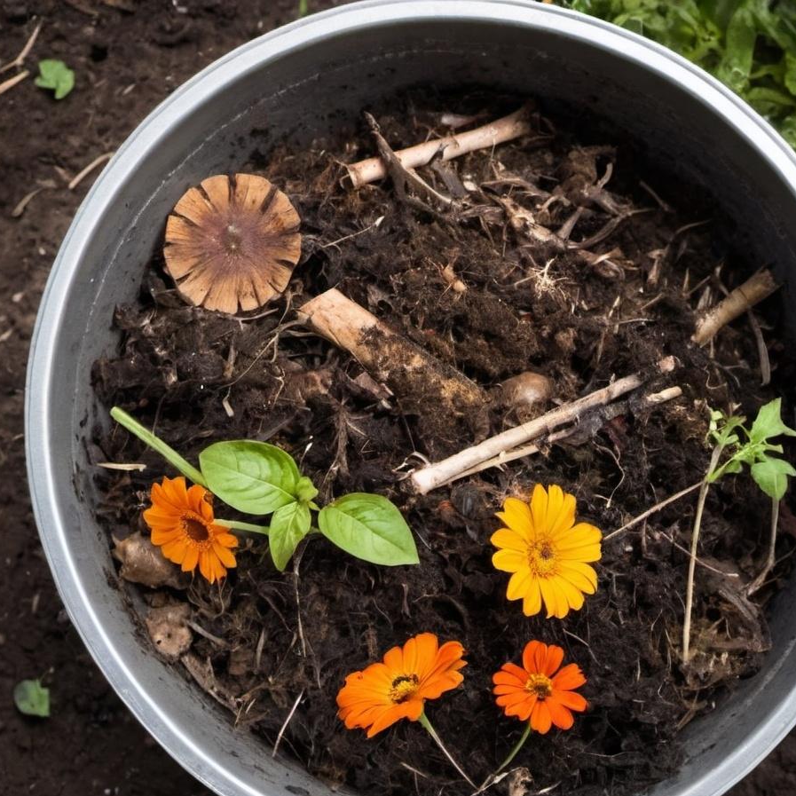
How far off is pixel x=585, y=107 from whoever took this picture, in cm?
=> 58.8
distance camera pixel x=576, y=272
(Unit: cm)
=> 58.4
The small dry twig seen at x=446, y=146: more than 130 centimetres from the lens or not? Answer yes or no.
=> no
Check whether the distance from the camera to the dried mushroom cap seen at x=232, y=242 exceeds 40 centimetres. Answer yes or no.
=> yes
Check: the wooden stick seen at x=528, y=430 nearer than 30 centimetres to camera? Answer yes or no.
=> no
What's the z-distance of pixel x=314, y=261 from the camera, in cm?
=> 57.7
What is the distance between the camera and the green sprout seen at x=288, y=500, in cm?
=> 52.7
